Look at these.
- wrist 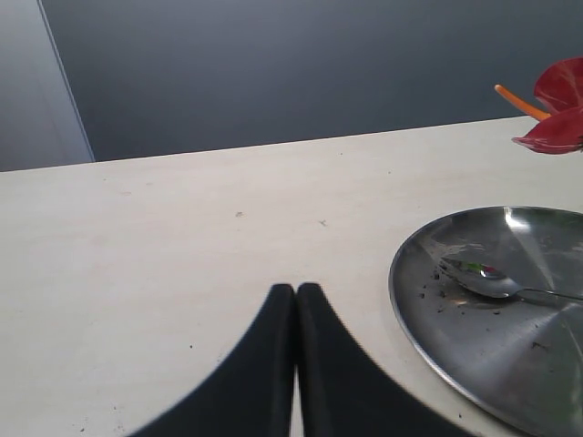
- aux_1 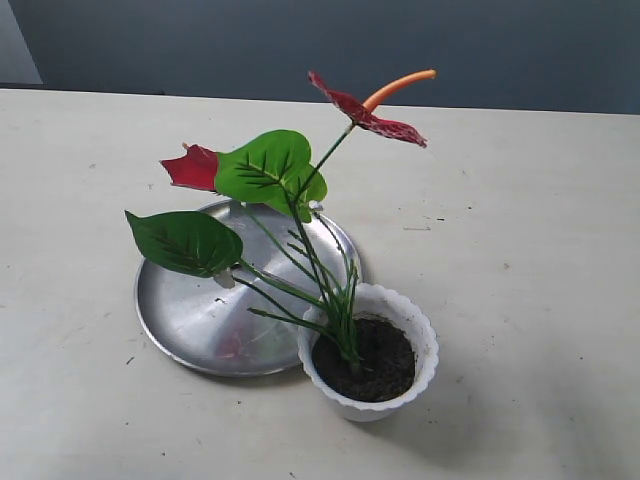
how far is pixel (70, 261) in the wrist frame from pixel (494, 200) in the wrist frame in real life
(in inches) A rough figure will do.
Estimated: 19 inches.
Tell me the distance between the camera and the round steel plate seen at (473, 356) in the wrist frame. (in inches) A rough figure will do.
Roughly 13 inches from the viewpoint.
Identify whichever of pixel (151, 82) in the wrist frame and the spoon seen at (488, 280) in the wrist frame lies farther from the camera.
Pixel (151, 82) in the wrist frame sits farther back.
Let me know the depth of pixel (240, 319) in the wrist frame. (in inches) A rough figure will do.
Pixel (240, 319) in the wrist frame sits about 15 inches away.
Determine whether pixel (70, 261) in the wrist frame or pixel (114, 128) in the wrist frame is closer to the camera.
Closer: pixel (70, 261) in the wrist frame
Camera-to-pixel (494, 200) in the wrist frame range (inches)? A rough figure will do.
Its depth is about 21 inches.
